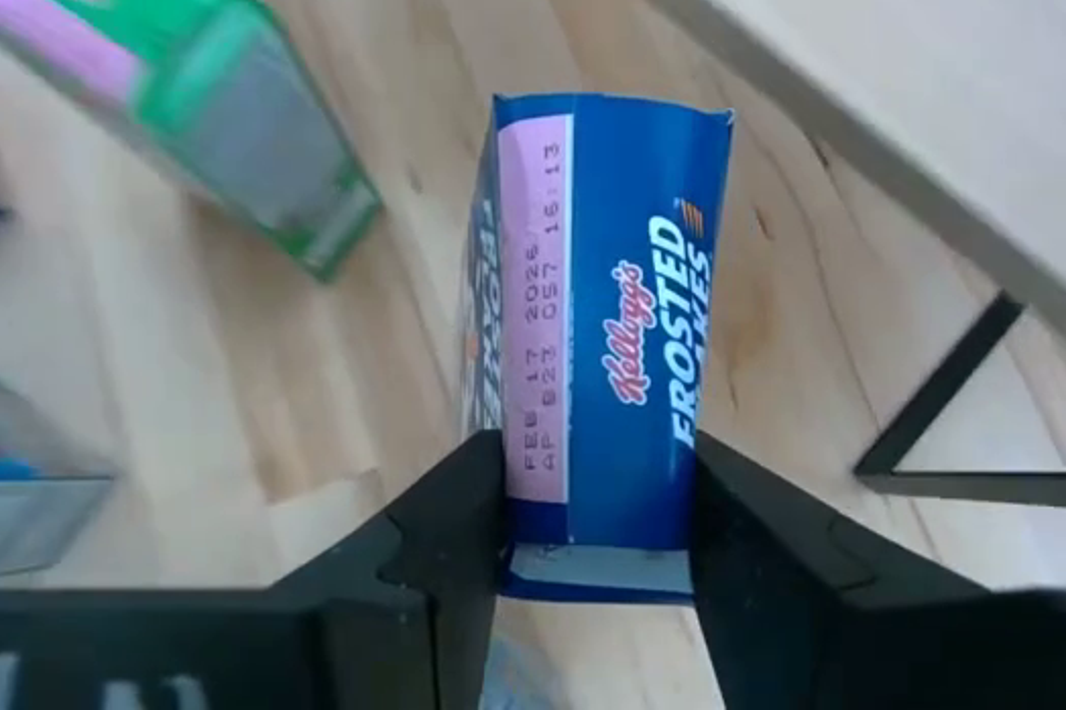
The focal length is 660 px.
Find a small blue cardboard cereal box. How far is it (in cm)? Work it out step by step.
Location: (601, 184)
Endpoints: (563, 599), (608, 96)
Size in pixels = √((608 − 563)² + (599 − 96)²) = 505 px
True size ≈ 7.2 cm
Distance from the camera = focal length × true size / size in pixels = 660 × 7.2 / 505 = 9.4 cm
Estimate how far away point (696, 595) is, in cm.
9.2
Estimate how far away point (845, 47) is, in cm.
12.9
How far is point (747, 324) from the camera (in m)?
0.258
